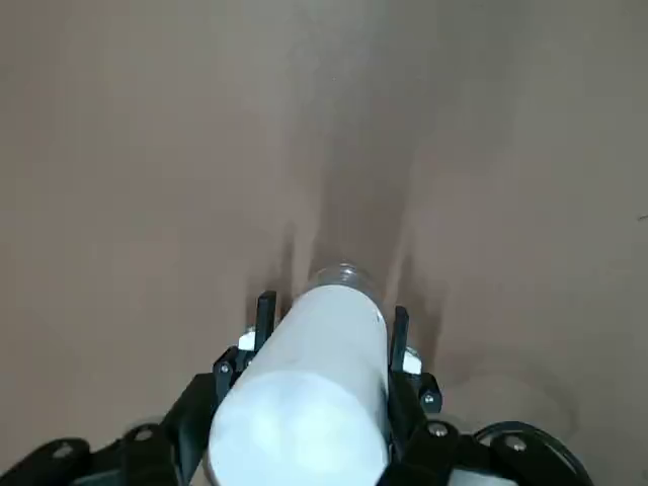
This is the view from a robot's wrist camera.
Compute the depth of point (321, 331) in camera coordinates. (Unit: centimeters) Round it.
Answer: That's 15 centimeters.
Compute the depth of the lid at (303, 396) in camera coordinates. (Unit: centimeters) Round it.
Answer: That's 12 centimeters.
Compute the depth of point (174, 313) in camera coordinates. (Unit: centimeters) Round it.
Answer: That's 31 centimeters.
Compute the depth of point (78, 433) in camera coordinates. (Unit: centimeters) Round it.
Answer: That's 34 centimeters.
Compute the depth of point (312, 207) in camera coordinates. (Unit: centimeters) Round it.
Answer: That's 29 centimeters.
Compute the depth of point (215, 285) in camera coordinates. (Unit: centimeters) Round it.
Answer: That's 31 centimeters.
